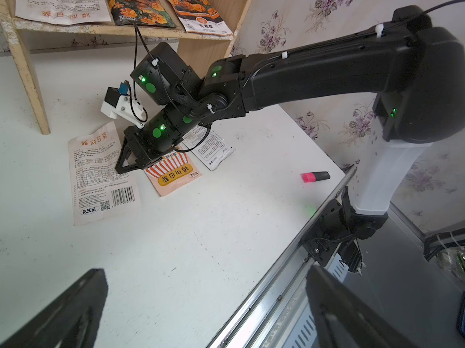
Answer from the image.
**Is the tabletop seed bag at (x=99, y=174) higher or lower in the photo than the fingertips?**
In the photo, the tabletop seed bag at (x=99, y=174) appears higher than the fingertips.

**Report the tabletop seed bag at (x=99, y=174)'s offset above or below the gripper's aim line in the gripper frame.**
The gripper should go 12.6 cm down.

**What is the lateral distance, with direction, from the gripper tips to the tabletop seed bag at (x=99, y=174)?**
Approximately 21.3 cm left.

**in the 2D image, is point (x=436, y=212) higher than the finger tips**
Yes.

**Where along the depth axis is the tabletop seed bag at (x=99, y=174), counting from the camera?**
41.5 cm, roughly.

